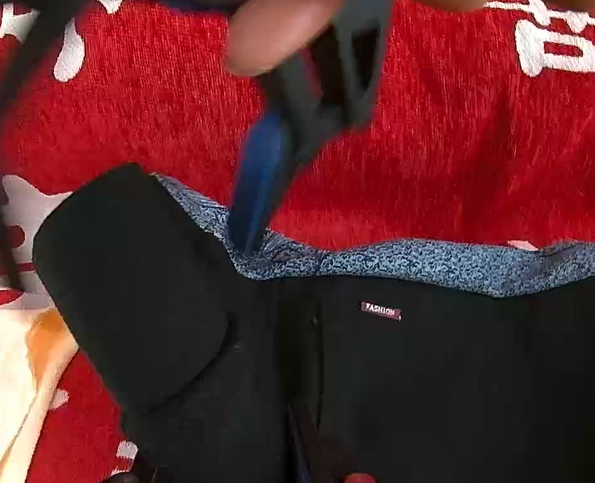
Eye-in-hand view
Prompt: What's the z-distance of point column 453, row 427 from the camera?
A. 9 centimeters B. 16 centimeters
Response: B

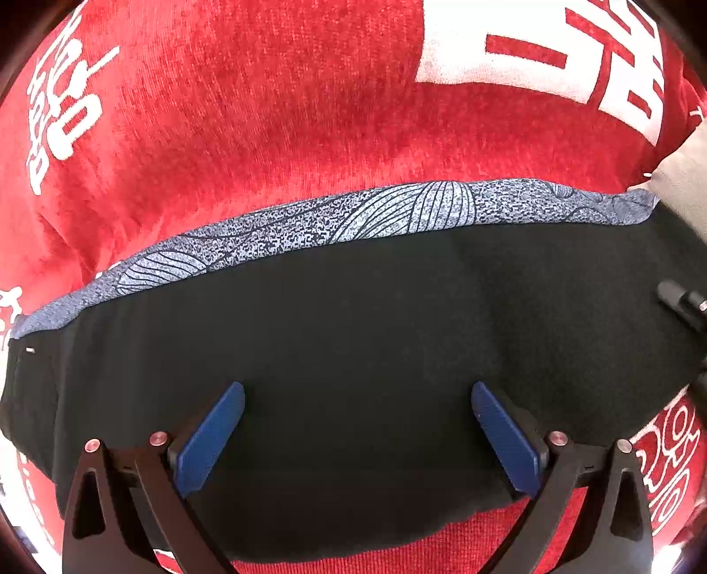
Prompt: What's the z-distance of point column 555, row 146 from the camera?
A. 8 centimeters B. 15 centimeters
Response: B

